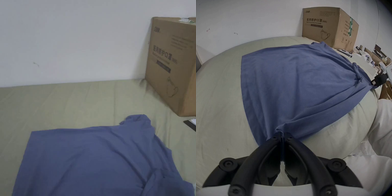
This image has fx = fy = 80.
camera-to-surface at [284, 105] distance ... 157 millimeters.
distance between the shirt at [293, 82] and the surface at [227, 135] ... 199 millimeters.
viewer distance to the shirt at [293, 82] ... 198 millimeters.
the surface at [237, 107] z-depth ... 144 millimeters.
